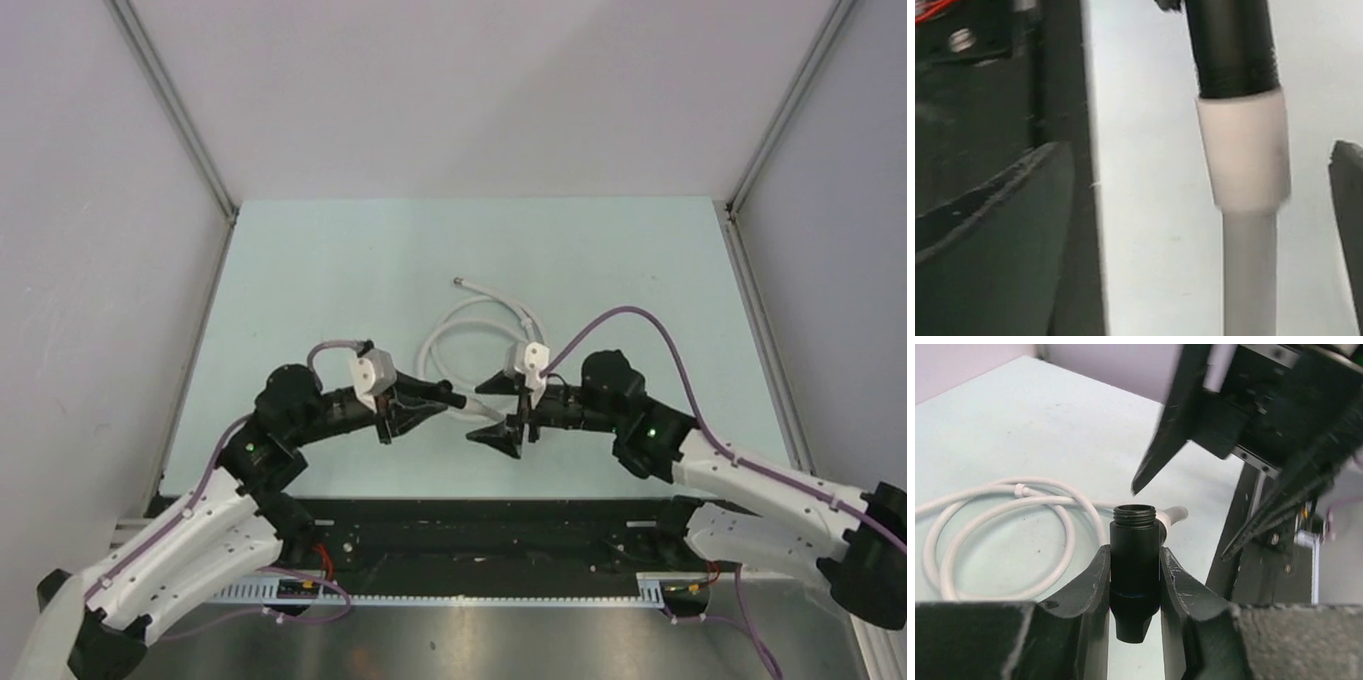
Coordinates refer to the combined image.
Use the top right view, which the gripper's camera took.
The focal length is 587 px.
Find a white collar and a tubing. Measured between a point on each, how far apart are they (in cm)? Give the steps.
White collar: pixel (1244, 147), depth ≈ 14.0 cm
Tubing: pixel (1247, 326), depth ≈ 14.9 cm
Difference in the image plane ≈ 4.7 cm
Depth difference = 14.9 − 14.0 = 0.9 cm
Distance = √(difference in the image plane² + depth difference²) = √(4.7² + 0.9²) = 4.8 cm
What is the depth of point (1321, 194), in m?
0.361
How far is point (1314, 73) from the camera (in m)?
0.406
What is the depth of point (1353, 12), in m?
0.432
